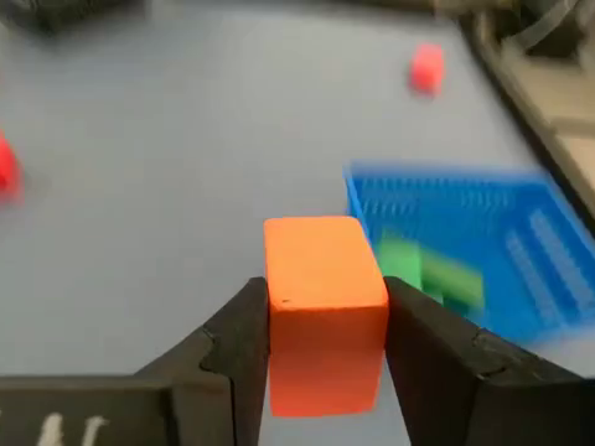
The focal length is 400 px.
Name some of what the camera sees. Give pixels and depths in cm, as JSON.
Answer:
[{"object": "salmon-orange block", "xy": [319, 304], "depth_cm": 9.1}]

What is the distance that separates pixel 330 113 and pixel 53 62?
0.861 feet

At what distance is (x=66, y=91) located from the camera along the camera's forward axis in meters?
0.339

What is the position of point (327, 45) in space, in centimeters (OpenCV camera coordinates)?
(3.5, -20.8, 46.9)

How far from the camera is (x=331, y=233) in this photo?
118 mm

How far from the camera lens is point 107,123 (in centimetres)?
32.3

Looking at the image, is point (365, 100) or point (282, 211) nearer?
point (282, 211)

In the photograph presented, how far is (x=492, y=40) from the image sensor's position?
568 millimetres

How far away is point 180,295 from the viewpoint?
0.241 m

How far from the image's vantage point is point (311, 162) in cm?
33.7

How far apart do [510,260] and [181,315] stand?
23.6 centimetres

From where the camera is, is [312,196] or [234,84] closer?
[312,196]

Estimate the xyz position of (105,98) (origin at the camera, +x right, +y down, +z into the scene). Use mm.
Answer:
(-168, -109, 343)

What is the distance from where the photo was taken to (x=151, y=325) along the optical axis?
8.91 inches

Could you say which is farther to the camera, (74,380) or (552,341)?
(552,341)

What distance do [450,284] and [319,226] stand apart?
0.580ft

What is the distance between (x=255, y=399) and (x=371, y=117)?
1.156 feet

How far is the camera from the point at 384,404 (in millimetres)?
223
